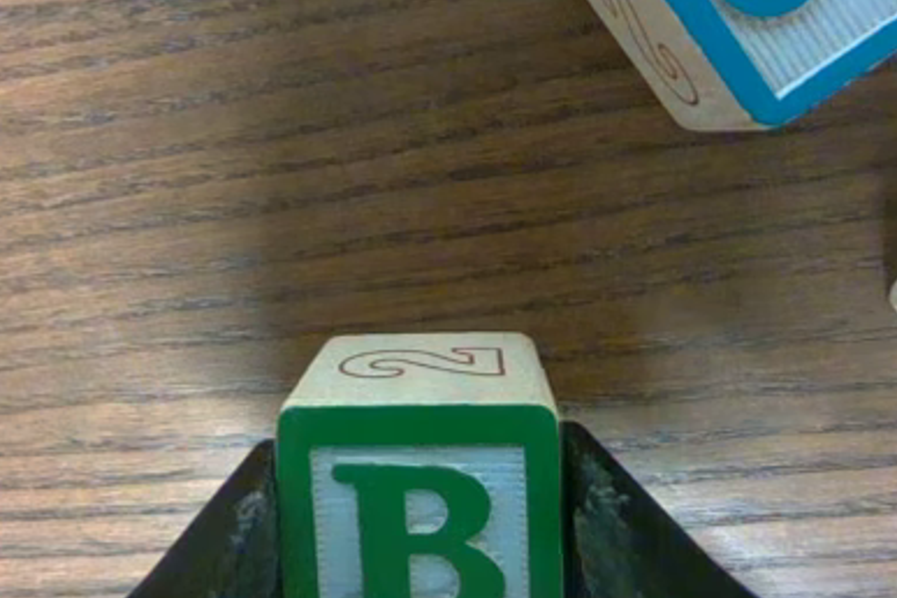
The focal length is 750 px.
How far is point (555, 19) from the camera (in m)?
0.10
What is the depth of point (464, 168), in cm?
10.5
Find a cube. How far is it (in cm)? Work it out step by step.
Pixel: (418, 434)
Opposite edges: (279, 490), (559, 490)
Size in the image = 559 - 279 = 280 px
Real size ~ 2.9 cm
Depth = focal length * real size / size in the image = 750 * 2.9 / 280 = 7.8 cm
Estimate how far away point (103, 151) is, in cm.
11.2
